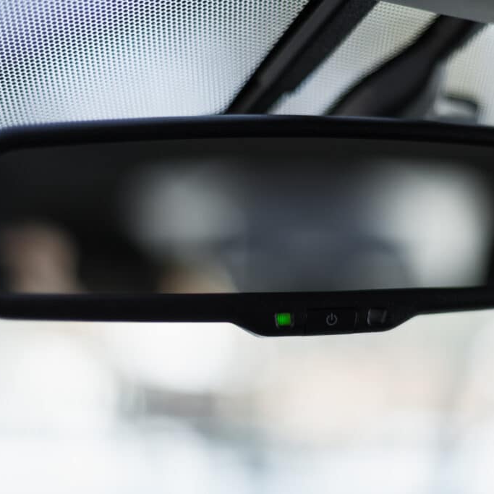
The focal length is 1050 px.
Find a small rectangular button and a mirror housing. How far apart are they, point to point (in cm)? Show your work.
Small rectangular button: at (330, 320), depth ≈ 37.8 cm
Mirror housing: at (285, 302), depth ≈ 38.4 cm
Offset in the image plane ≈ 1.8 cm
Depth offset = 38.4 - 37.8 = 0.6 cm
Distance = sqrt(offset in the image plane^2 + depth offset^2) = sqrt(1.8^2 + 0.6^2) = 1.9 cm
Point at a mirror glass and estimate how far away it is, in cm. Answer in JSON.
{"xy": [290, 218], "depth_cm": 40.6}
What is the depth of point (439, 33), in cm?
50.7
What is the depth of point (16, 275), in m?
0.39
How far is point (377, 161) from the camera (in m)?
0.42
